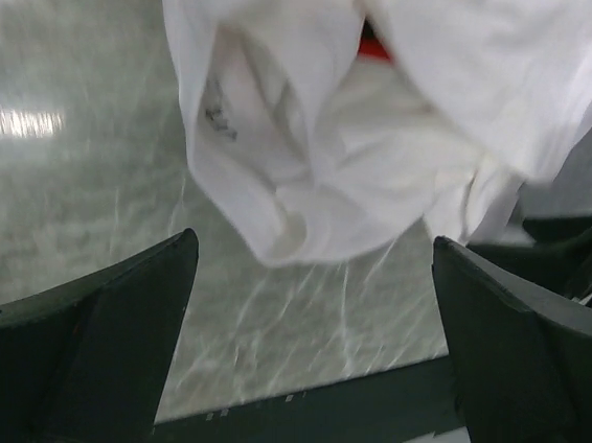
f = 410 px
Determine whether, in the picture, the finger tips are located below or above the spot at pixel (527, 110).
below
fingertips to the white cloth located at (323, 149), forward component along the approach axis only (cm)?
9.8
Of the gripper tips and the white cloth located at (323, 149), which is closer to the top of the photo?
the white cloth located at (323, 149)
